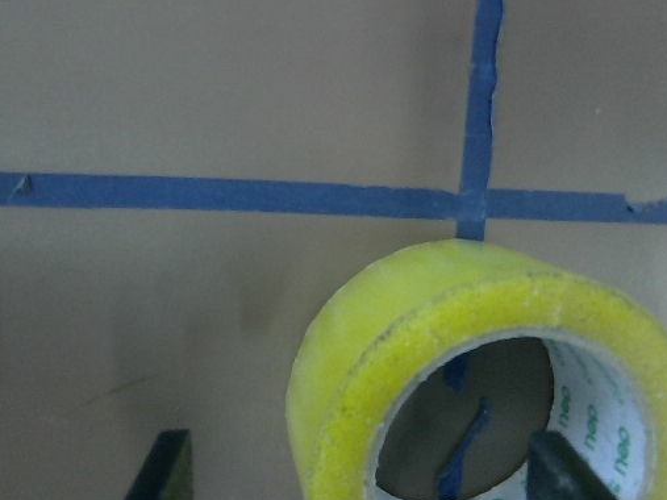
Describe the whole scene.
A roll of yellowish tape with green lettering inside its core sits on a plain grey-brown surface. Strips of blue tape cross on the surface, one running side to side and another running up and down. Dark gripper fingertips show at the bottom edge of the view.
Which is the far one, the tape at (478, 308) or the surface at (73, 308)?
the surface at (73, 308)
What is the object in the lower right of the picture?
It is a roll of yellowish clear packing tape.
Which one is farther, camera-wise: the surface at (413, 45) or the surface at (474, 486)?
the surface at (474, 486)
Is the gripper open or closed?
It is open.
